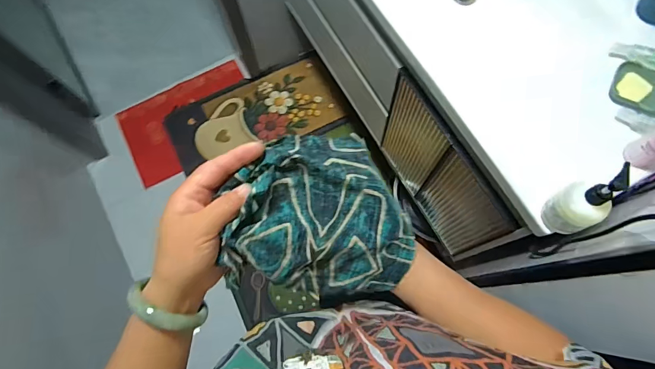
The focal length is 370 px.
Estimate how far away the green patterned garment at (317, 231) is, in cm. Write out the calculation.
Opposite edges: (220, 236), (415, 234)
True span ≈ 19.4 cm
Span in pixels = √((415 - 220)² + (236 - 234)²) = 195 px
Distance from the camera = focal length × true span / span in pixels = 370 × 19.4 / 195 = 36.8 cm
